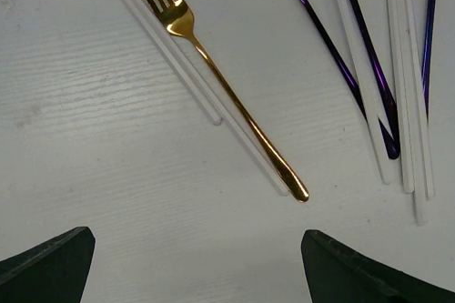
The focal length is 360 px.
Distance from the claw tips to the gold fork is estimated at 7.3 inches.
Measured sideways from the fingers, the position of the dark purple utensil seen at x=392, y=148 is 5.7 inches to the right.
Seen from the camera, the dark purple utensil seen at x=392, y=148 lies at a depth of 10.7 inches.
